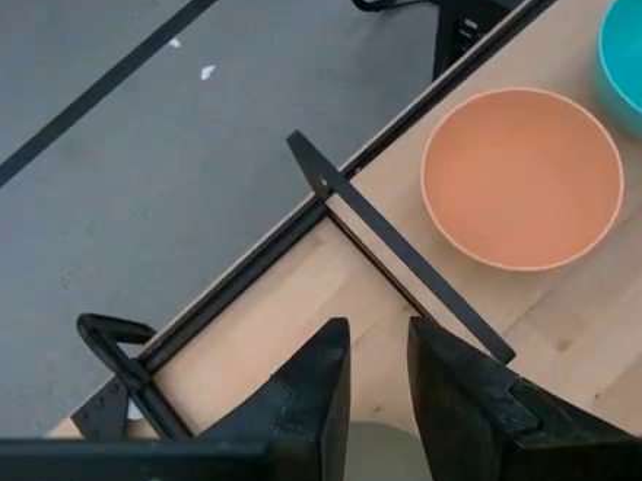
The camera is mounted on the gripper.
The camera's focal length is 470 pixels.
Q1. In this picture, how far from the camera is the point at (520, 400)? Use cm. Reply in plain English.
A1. It's 6.3 cm away.

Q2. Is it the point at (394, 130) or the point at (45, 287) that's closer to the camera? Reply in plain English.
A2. The point at (394, 130) is the nearer one.

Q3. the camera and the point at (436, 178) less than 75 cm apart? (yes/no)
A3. Yes

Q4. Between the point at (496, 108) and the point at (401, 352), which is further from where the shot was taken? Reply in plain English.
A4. The farther one is the point at (401, 352).

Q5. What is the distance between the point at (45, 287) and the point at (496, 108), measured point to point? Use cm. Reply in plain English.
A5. It's about 151.6 cm.

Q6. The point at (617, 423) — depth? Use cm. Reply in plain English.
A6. 40.1 cm or so.

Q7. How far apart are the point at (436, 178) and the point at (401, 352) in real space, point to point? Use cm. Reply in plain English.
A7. About 17.2 cm, straight-line.

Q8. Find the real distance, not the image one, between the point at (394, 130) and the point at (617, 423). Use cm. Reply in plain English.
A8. Estimated: 34.2 cm.

